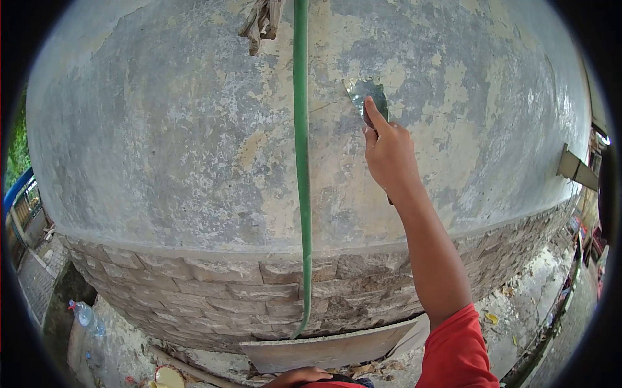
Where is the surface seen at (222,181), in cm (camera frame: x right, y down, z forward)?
(-16.3, -2.5, 33.9)

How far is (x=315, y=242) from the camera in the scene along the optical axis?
45.4cm

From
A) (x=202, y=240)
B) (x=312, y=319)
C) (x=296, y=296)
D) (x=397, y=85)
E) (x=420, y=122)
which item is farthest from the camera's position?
(x=312, y=319)

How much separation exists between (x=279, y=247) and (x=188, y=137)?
305mm

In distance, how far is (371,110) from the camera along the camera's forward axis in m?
0.26

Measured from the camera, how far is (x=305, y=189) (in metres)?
0.31

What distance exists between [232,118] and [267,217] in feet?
0.68

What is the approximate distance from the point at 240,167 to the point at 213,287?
382mm

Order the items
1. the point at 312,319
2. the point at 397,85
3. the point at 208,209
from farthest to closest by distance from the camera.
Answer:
the point at 312,319, the point at 208,209, the point at 397,85

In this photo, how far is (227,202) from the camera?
1.197 feet

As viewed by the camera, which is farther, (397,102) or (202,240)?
(202,240)

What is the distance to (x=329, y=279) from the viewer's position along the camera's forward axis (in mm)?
507

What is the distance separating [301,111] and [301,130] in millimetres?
28

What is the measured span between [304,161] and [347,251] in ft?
0.92

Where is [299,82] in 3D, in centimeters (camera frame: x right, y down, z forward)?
(-1.5, -14.7, 23.0)

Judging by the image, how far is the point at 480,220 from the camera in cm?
51.2

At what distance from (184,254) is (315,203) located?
359mm

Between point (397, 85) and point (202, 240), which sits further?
point (202, 240)

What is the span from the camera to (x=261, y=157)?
0.33 m

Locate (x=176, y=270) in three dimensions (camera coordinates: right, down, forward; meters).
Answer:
(-0.360, 0.204, 0.416)

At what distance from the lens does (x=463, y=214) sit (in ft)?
1.56

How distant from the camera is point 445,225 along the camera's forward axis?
19.12 inches

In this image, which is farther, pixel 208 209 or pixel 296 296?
pixel 296 296
